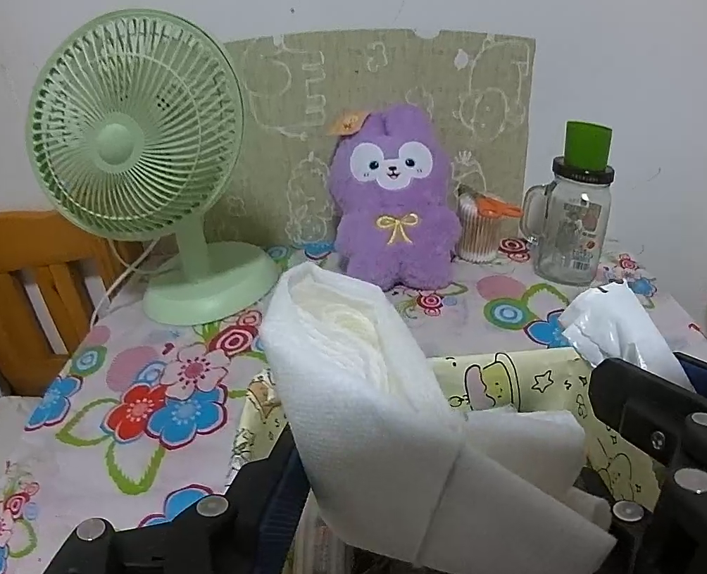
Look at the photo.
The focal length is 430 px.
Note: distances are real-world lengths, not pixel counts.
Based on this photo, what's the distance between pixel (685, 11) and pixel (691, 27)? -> 3 cm.
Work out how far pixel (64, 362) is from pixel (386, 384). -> 86 cm.
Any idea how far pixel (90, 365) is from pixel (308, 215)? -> 34 cm.
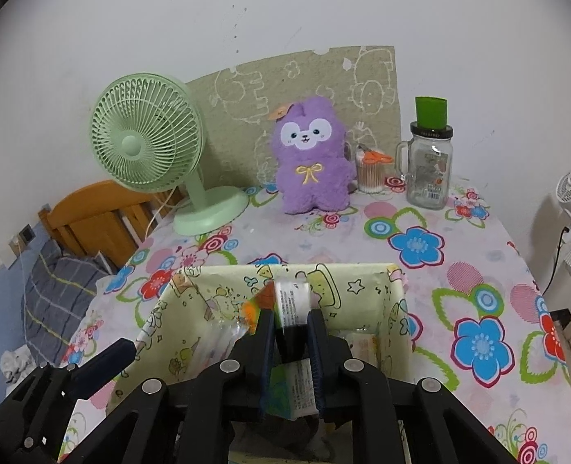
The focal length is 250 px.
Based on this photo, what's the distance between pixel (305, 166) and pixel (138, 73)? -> 31 cm.
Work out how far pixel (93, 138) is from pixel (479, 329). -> 62 cm.
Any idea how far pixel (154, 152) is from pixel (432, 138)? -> 42 cm.
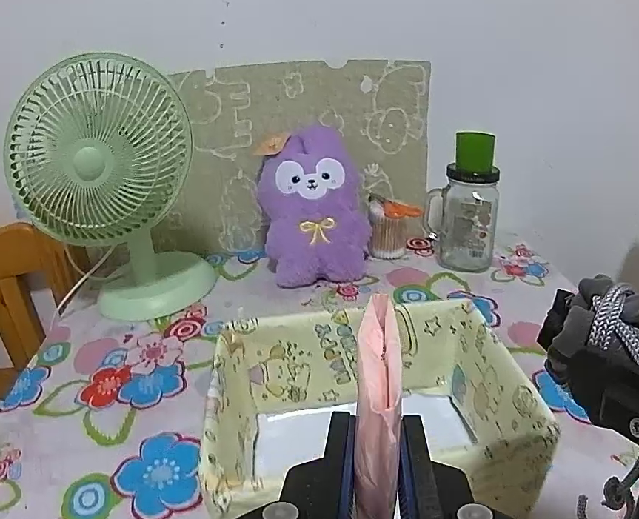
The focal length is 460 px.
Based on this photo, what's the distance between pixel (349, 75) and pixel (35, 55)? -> 50 cm.
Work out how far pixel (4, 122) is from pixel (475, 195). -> 74 cm.
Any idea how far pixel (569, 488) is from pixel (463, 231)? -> 38 cm.
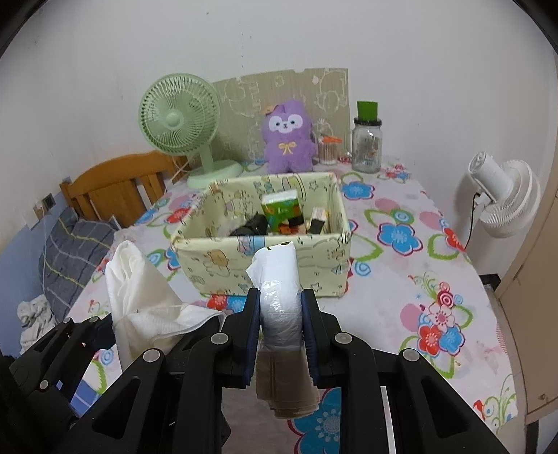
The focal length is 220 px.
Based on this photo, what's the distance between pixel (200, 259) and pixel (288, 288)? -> 15 cm.
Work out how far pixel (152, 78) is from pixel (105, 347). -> 83 cm.
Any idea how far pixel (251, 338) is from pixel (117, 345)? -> 7 cm.
